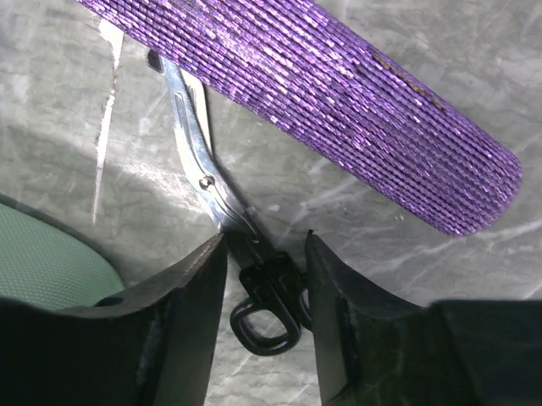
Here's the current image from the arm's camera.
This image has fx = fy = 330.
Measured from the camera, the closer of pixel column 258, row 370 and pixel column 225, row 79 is pixel column 225, row 79.
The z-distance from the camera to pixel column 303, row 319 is 0.16 m.
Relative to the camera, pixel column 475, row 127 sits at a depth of 0.11 m.
